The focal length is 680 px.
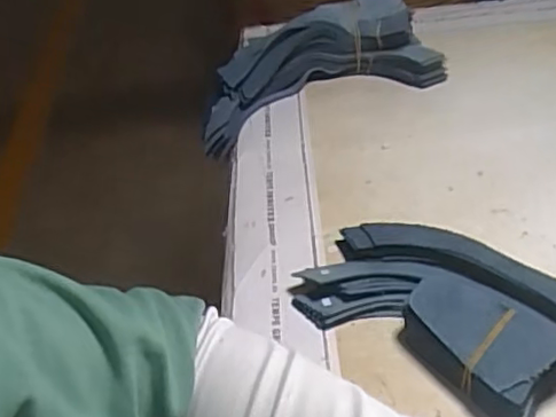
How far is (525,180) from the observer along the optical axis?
1.722ft

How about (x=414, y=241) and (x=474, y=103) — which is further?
(x=474, y=103)

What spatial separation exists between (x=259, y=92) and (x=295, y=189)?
0.130 m

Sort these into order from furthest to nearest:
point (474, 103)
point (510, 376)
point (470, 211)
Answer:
point (474, 103) → point (470, 211) → point (510, 376)

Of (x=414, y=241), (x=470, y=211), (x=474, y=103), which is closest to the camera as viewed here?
(x=414, y=241)

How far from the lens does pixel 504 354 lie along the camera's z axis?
0.370 m

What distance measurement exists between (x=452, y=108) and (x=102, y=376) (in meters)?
0.421

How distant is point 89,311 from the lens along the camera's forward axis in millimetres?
323

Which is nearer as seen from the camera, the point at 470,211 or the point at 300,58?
the point at 470,211

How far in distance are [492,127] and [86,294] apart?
40.6 centimetres

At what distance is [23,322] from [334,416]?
0.141 m

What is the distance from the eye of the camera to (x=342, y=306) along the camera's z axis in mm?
447

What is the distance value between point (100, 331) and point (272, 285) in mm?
175

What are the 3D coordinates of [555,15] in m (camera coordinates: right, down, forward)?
(0.316, -0.220, 0.738)

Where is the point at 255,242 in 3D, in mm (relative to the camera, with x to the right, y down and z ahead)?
(-16, 24, 514)

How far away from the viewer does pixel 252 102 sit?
24.95 inches

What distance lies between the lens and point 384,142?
59.1cm

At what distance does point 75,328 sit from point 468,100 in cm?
44.4

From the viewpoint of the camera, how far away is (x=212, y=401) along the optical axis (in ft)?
1.130

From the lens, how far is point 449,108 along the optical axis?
621mm

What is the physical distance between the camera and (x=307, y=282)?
0.463 meters

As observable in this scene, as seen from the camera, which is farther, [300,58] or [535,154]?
[300,58]

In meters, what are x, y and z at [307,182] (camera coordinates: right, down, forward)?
(0.025, -0.022, 0.557)
